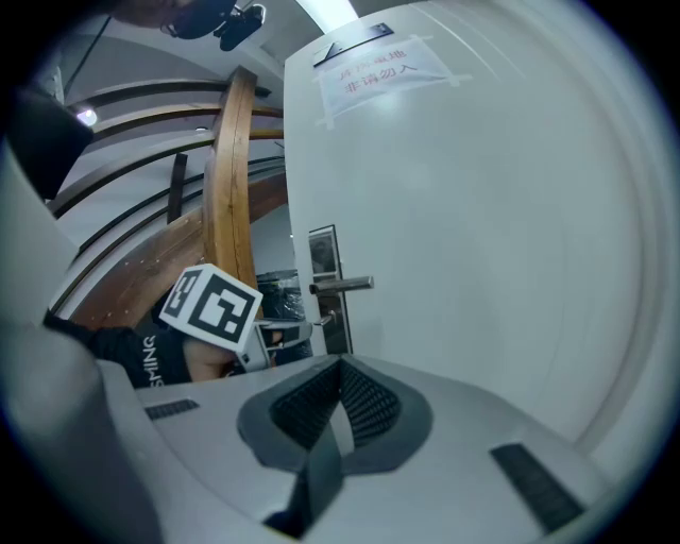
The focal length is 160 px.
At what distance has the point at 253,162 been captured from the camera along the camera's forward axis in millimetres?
2037

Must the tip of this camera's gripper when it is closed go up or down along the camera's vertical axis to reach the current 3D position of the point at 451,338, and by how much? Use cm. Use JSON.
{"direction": "down", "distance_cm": 6.4}

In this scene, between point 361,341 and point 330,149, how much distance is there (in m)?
0.42

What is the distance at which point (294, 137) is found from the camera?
347 mm

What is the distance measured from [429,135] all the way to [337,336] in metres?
0.44

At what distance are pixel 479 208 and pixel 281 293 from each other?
996 mm

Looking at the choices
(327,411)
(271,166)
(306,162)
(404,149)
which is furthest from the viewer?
(271,166)

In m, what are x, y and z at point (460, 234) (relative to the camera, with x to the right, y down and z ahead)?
(0.192, -0.062, 0.221)

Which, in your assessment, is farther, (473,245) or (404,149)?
(404,149)

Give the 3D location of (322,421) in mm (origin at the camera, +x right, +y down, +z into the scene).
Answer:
(-12, 93, 79)

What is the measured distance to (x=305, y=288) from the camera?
1.230ft

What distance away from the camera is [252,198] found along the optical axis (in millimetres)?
748

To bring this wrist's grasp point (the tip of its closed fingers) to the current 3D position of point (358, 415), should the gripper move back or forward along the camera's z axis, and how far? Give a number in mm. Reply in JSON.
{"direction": "back", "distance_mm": 27}

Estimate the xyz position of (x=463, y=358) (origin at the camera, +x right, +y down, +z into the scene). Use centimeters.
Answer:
(22.4, 15.7, 23.1)

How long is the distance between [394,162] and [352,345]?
0.38 metres

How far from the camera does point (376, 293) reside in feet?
0.98

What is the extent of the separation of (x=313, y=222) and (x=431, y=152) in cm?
27.1

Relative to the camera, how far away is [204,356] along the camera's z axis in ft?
0.36

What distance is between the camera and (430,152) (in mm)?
221

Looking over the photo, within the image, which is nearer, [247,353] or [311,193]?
[247,353]

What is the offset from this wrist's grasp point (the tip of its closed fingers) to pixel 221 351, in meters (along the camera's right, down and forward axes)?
(-0.100, 0.018, 0.009)

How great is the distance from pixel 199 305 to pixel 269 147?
10.415ft

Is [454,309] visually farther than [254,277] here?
No

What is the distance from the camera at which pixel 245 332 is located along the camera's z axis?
12.9 centimetres

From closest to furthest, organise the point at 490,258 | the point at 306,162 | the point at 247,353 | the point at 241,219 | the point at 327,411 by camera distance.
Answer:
the point at 327,411, the point at 247,353, the point at 490,258, the point at 306,162, the point at 241,219

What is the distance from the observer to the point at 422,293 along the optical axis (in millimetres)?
260

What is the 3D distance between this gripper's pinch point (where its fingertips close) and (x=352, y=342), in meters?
0.25
